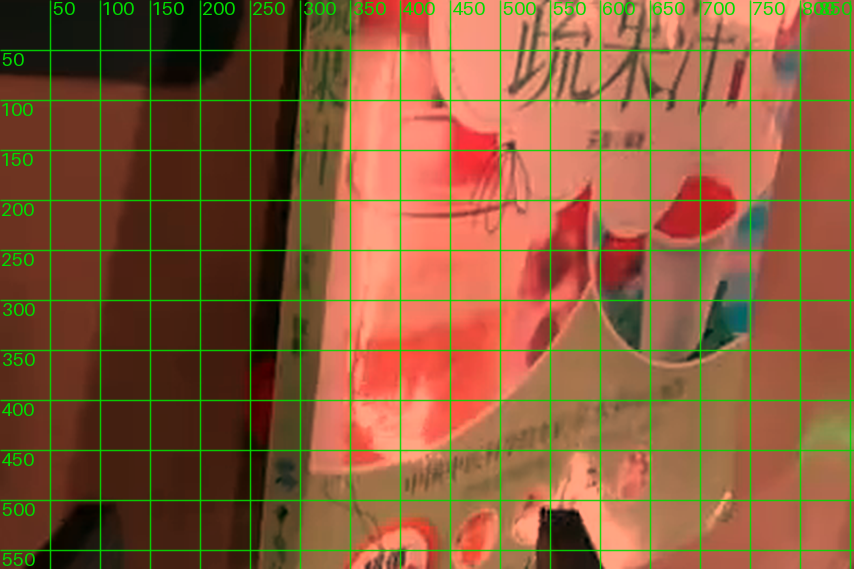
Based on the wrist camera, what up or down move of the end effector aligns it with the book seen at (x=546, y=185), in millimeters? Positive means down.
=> -63
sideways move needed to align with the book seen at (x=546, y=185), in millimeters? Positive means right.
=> 45
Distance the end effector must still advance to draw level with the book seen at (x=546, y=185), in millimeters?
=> 35
